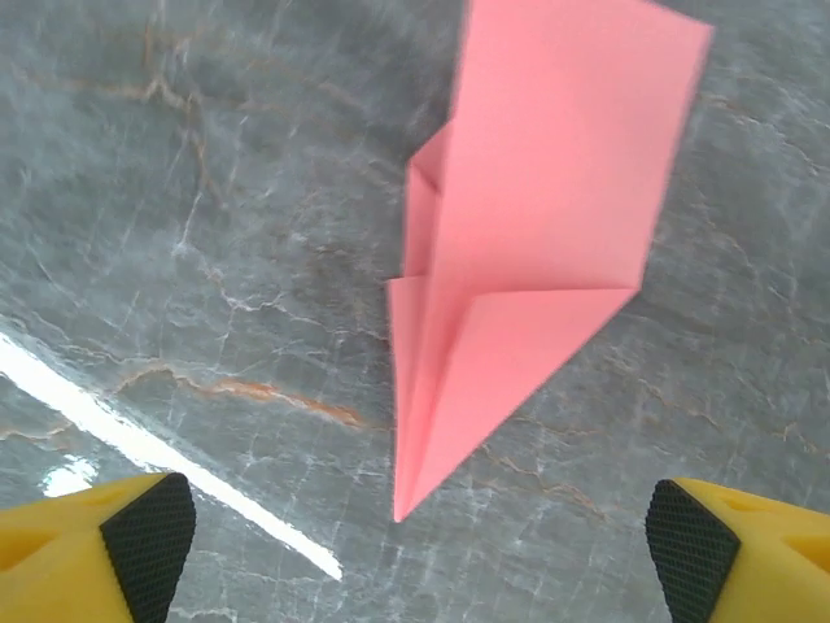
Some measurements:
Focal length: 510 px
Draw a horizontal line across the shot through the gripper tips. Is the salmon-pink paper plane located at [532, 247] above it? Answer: Yes.
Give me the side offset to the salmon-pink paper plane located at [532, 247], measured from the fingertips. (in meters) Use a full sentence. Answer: To be in line with the salmon-pink paper plane located at [532, 247], the fingertips should slide 0.041 meters right.
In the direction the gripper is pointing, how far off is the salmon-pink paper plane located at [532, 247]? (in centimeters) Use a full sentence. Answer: Ignoring sideways offset, the salmon-pink paper plane located at [532, 247] is ahead of the fingertips along the tool axis by 11.0 centimeters.
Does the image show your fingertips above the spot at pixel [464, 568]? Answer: Yes.
